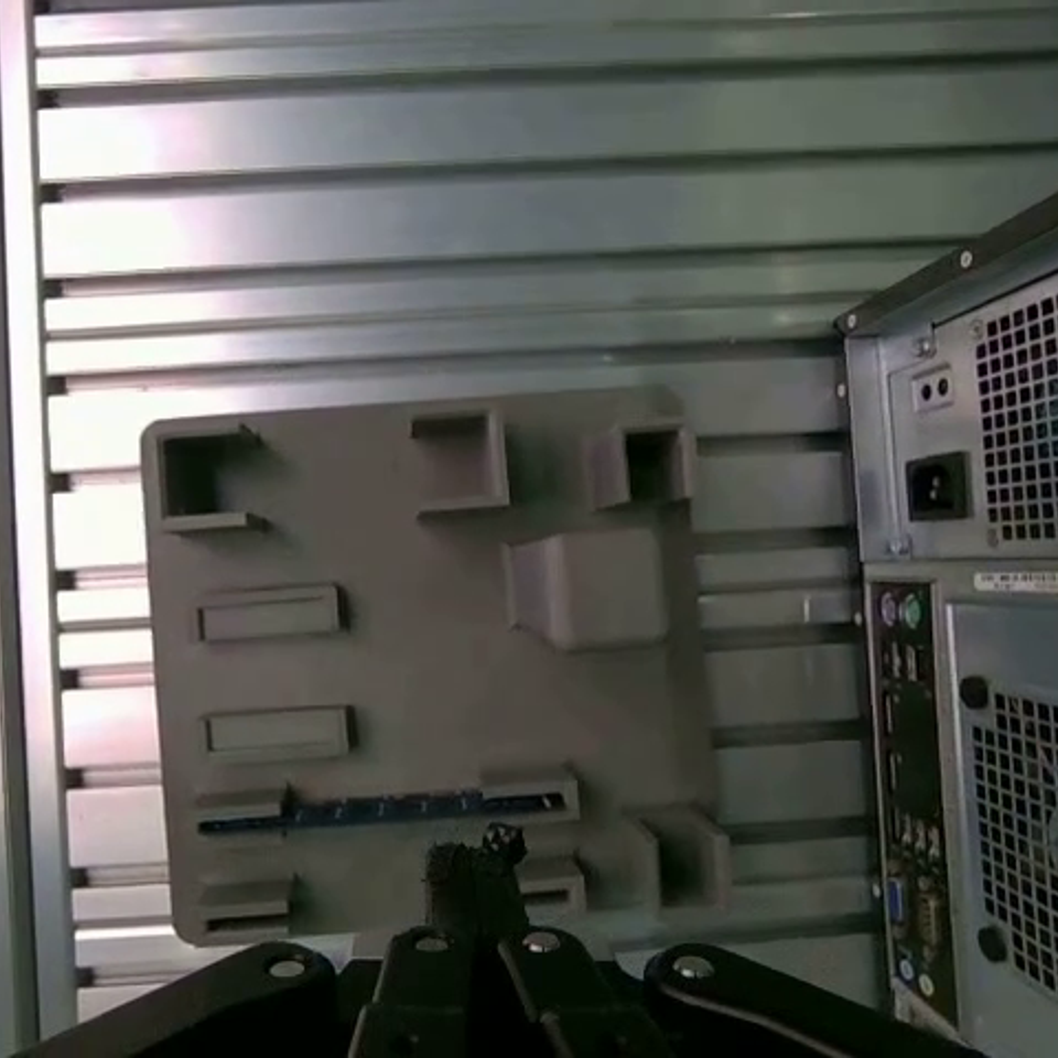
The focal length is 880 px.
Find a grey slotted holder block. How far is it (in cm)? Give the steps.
Position in the image: (422, 611)
Opposite edges: (158, 684), (699, 644)
Size in the image = sqrt((699 - 158)^2 + (684 - 644)^2) = 542 px
Physical size: about 21.6 cm
Depth = focal length * physical size / size in the image = 880 * 21.6 / 542 = 35.1 cm
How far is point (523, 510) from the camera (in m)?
0.349
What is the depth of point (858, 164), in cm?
36.4
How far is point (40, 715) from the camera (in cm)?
34.9
